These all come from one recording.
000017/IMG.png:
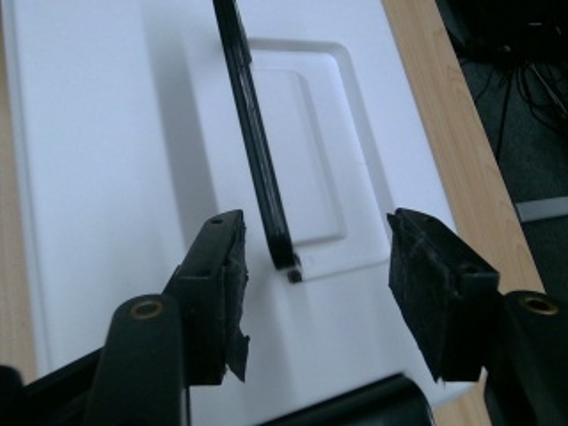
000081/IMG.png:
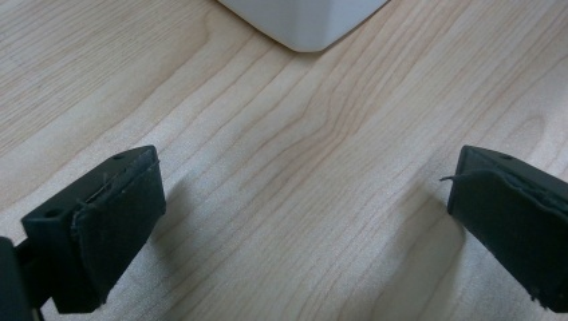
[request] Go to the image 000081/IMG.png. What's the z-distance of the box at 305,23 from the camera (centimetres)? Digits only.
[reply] 12.1
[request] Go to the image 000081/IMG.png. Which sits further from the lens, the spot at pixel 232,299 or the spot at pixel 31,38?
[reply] spot at pixel 31,38
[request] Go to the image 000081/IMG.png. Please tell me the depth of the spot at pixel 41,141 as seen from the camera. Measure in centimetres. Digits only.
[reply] 11.1
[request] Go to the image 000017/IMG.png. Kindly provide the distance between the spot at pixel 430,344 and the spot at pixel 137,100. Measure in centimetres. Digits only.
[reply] 20.7
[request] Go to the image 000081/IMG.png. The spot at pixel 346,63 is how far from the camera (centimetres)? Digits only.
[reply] 12.8
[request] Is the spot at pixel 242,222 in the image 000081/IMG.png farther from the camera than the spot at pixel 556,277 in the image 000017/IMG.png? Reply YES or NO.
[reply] NO.
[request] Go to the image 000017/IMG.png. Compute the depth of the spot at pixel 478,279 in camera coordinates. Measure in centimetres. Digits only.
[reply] 6.8
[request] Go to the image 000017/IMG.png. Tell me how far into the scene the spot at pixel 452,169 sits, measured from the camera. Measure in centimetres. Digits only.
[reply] 40.2
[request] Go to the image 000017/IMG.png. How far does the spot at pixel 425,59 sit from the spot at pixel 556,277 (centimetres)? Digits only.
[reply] 124.3
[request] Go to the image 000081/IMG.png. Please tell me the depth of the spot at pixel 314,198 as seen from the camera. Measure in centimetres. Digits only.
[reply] 10.3
